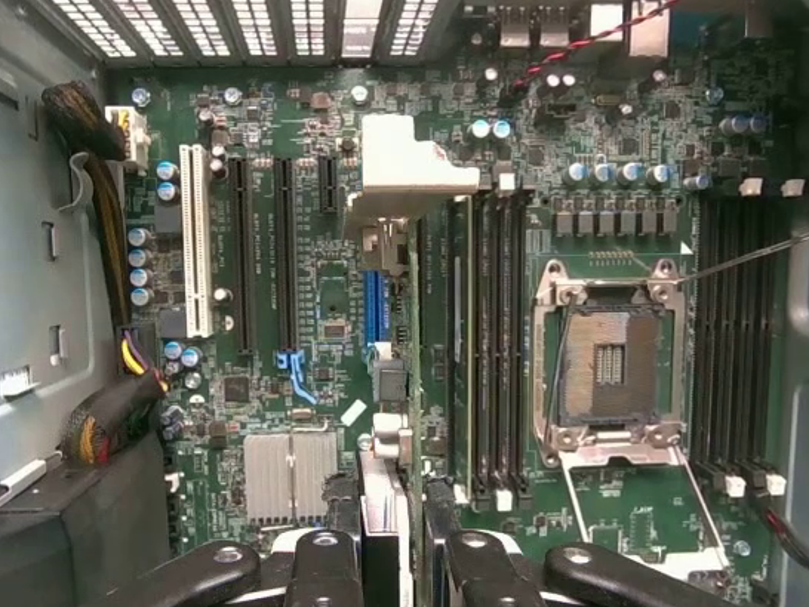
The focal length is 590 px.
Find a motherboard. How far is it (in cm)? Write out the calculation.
Pixel: (505, 335)
Edges: (135, 320), (780, 320)
Span in pixels = 780 − 135 = 645 px
Actual span ≈ 31.7 cm
Depth = focal length × actual span / span in pixels = 590 × 31.7 / 645 = 29.0 cm
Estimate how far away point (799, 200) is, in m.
0.28
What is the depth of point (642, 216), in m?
0.28
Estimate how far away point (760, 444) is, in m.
0.29
